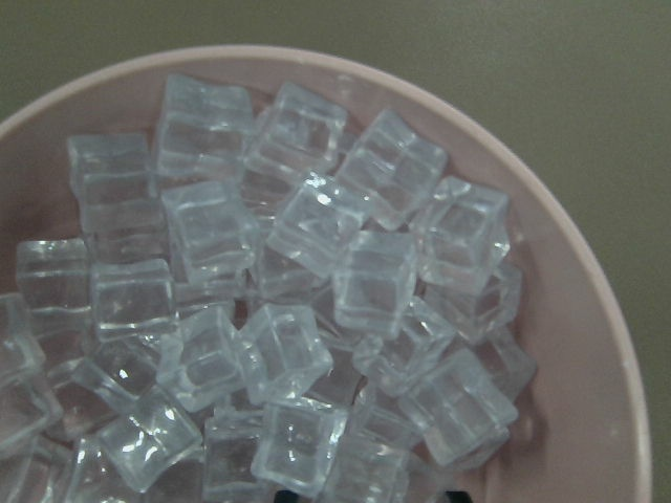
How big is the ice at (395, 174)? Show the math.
True size ~ 2.7 cm
Opposite edges: (355, 143), (427, 199)
Size in the image = sqrt((427 - 355)**2 + (199 - 143)**2) = 91 px
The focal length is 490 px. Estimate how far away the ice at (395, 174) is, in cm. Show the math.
Depth = focal length * true size / size in the image = 490 * 2.7 / 91 = 14.5 cm
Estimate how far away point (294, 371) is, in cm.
15.7
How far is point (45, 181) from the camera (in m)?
0.155
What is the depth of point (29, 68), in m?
0.244
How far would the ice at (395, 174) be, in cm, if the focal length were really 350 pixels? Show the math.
Depth = focal length * true size / size in the image = 350 * 2.7 / 91 = 10.4 cm
